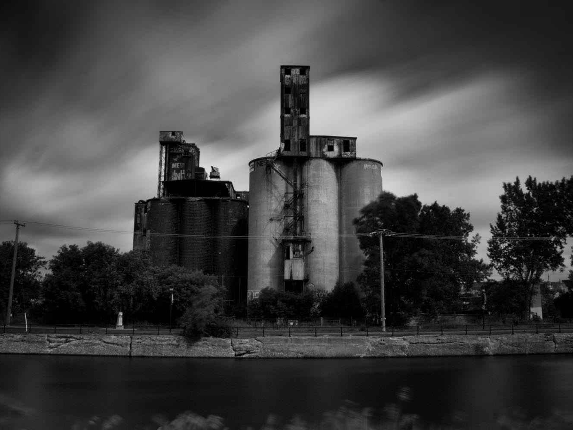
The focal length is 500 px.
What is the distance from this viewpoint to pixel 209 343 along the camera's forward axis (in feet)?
122

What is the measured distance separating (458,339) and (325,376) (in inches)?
608

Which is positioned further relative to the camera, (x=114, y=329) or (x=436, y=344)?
(x=114, y=329)

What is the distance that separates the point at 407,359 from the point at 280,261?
33.9 metres

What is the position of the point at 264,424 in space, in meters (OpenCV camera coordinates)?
(-0.75, 7.00, 16.58)

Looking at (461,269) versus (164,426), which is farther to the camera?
(461,269)

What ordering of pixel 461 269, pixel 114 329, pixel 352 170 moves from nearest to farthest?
pixel 114 329
pixel 461 269
pixel 352 170

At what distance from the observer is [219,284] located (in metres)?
71.4

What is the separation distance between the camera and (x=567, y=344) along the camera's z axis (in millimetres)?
38457

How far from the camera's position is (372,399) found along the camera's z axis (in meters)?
19.9

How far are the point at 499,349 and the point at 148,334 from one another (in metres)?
27.3

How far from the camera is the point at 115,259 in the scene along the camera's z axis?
53245mm

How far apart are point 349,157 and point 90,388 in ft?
176

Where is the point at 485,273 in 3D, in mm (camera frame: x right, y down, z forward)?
(22162, 6473, 54894)

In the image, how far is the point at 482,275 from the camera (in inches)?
2129

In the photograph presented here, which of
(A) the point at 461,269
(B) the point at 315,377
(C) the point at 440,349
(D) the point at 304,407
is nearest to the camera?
(D) the point at 304,407

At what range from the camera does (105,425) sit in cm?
1532

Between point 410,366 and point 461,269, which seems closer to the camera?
point 410,366

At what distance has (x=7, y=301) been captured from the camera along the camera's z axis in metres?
63.0

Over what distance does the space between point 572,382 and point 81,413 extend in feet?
72.3

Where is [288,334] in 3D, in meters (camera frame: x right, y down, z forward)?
(0.17, 9.38, 38.94)

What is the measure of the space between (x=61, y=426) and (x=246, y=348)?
69.5ft

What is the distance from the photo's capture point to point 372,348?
36.5 metres
